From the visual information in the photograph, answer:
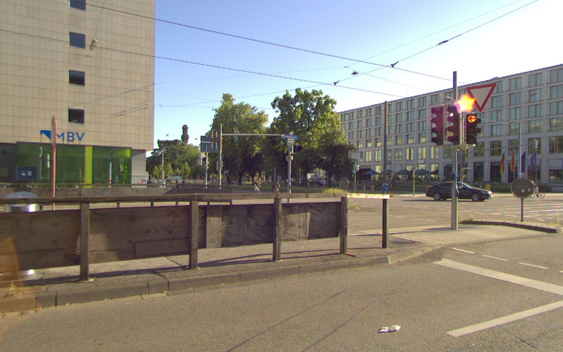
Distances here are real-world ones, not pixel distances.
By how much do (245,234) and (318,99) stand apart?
203 feet

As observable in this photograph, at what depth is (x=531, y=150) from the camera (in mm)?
73088

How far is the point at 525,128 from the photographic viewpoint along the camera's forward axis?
80282 mm

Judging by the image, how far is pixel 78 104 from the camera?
35533mm

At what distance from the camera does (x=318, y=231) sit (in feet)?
23.2

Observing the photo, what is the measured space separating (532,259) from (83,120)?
1447 inches

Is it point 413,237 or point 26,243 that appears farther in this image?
point 413,237

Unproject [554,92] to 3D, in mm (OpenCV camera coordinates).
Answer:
(51539, -15077, 75874)

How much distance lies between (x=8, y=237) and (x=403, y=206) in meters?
18.8

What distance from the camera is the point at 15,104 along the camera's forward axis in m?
33.0

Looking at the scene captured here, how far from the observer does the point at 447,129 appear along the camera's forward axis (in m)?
11.9

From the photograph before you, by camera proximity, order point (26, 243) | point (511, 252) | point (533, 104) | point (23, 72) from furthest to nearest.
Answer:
point (533, 104) → point (23, 72) → point (511, 252) → point (26, 243)

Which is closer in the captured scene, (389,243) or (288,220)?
(288,220)

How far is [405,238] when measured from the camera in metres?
9.26

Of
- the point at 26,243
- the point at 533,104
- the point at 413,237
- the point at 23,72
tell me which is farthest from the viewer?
the point at 533,104

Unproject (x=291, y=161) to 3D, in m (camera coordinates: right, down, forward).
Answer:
(1.71, -2.52, 71.59)

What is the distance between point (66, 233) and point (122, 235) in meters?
0.68

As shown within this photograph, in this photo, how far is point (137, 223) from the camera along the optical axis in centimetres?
534

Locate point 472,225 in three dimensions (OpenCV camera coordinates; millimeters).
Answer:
(5639, 1402, 11804)

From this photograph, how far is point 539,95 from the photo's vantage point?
77805mm

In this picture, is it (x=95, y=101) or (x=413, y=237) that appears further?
(x=95, y=101)

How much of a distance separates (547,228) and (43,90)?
122 feet

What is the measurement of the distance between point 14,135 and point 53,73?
6016mm
